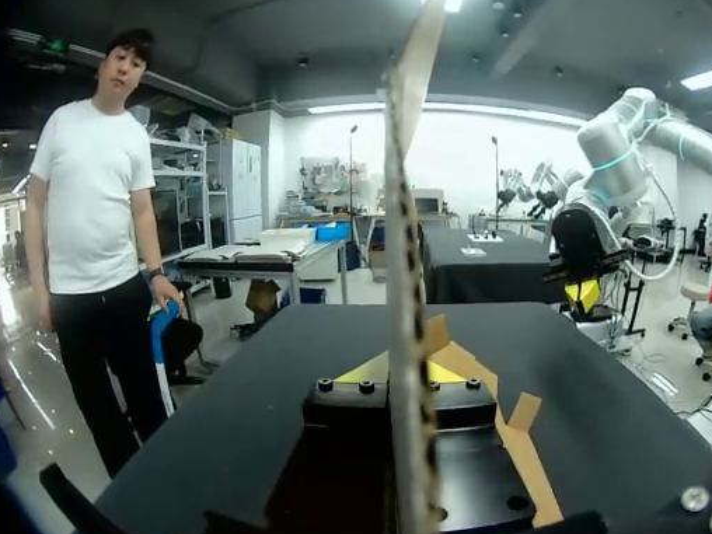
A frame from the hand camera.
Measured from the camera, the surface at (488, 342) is 50.8 cm away.
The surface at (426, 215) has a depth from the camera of 431.8 cm.
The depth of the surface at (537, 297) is 108.3 cm.
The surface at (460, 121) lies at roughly 413.5 cm from the camera.
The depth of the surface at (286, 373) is 45.9 cm.
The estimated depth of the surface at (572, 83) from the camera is 319.6 cm.
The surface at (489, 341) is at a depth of 51.2 cm.
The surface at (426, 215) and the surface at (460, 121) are 168.9 cm apart.
